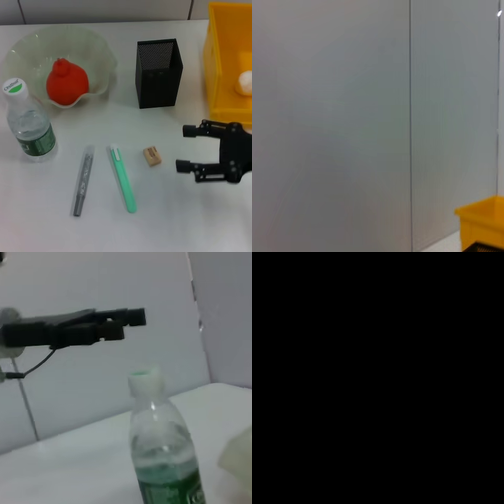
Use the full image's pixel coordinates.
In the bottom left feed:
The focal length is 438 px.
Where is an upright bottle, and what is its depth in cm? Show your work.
Position in the image: (168, 483)
Opposite edges: (135, 472), (196, 457)
Apparent size = √((196 - 135)² + (472 - 457)²) = 63 px
Real size ≈ 5.7 cm
Distance from the camera = focal length × real size / apparent size = 438 × 5.7 / 63 = 39.6 cm
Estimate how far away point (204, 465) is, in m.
0.594
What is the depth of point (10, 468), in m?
0.758
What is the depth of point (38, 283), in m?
0.821
